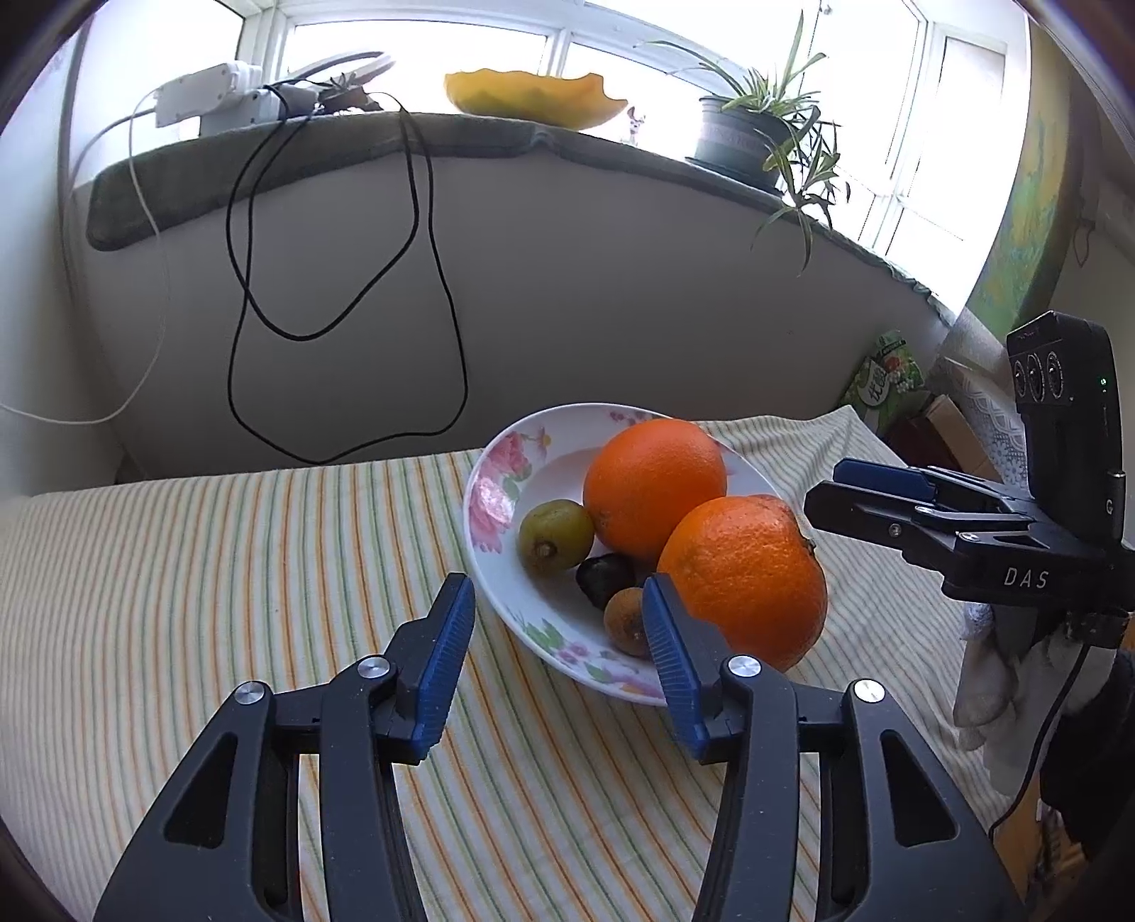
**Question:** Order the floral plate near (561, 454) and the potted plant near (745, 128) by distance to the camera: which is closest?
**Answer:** floral plate

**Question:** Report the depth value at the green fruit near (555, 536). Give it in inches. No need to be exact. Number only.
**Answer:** 7

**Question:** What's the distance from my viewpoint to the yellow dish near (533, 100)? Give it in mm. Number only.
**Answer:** 290

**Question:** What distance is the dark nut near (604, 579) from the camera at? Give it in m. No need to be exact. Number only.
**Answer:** 0.18

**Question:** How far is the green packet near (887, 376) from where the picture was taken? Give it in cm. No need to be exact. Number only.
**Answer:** 65

